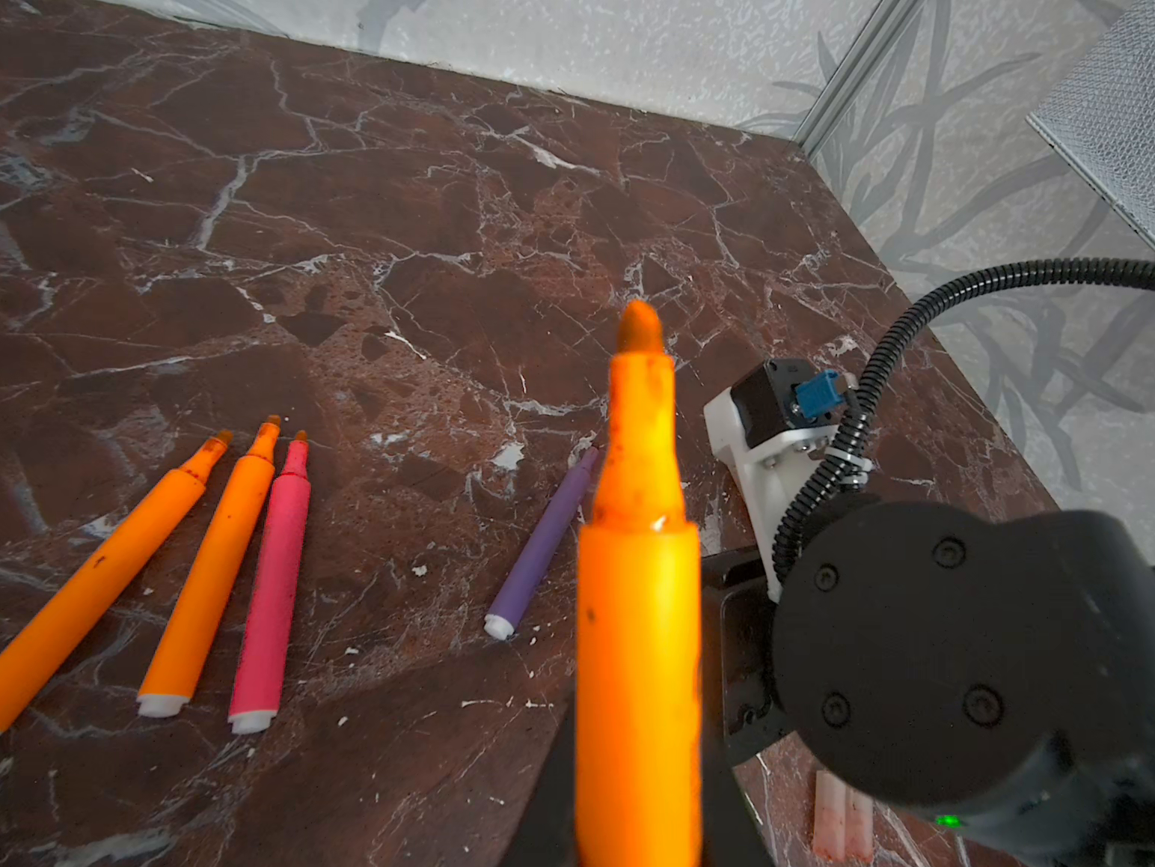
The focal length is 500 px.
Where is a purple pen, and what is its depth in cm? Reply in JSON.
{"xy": [510, 604], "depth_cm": 24.8}
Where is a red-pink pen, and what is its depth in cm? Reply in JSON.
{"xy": [280, 551], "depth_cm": 21.8}
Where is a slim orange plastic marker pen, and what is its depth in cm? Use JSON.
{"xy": [86, 585], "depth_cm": 18.7}
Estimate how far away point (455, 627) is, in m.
0.245
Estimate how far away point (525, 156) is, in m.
0.449
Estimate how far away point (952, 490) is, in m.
0.477
